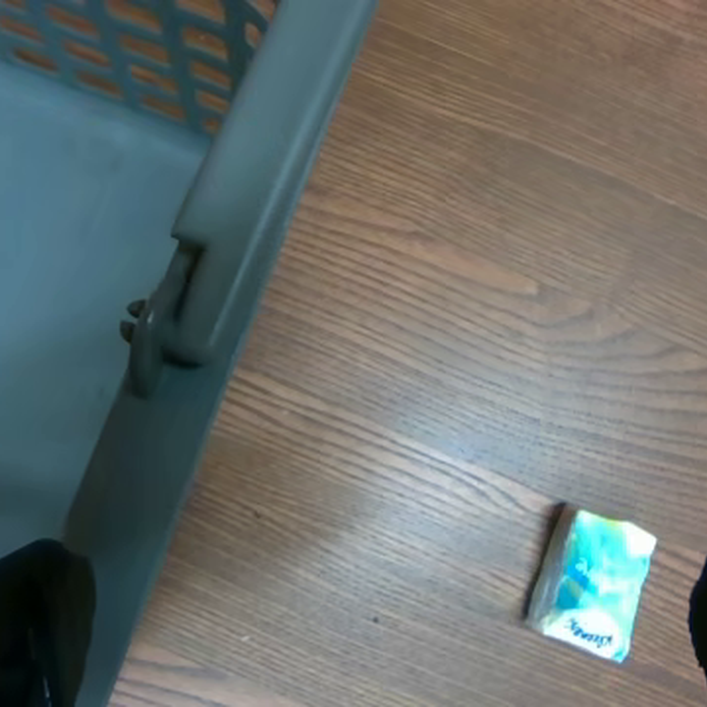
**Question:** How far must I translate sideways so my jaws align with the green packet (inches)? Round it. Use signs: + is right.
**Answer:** 5

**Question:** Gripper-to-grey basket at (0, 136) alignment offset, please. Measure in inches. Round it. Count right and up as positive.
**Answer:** -9, 1

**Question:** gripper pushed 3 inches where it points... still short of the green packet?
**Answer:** yep

